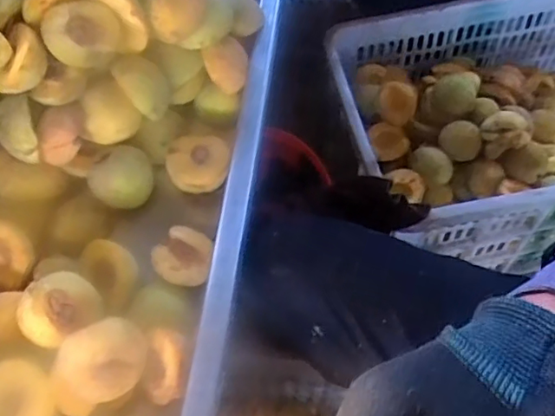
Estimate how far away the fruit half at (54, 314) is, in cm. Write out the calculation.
Opposite edges: (21, 331), (91, 283)
True size: about 6.5 cm
Size in the image = sqrt((91 - 21)^2 + (331 - 283)^2) = 85 px
Focal length: about 570 px
Depth = focal length * true size / size in the image = 570 * 6.5 / 85 = 43.6 cm
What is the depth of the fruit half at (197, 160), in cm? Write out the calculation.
Opposite edges: (165, 163), (229, 163)
True size: about 6.0 cm
Size in the image = 229 - 165 = 64 px
Depth = focal length * true size / size in the image = 570 * 6.0 / 64 = 53.4 cm
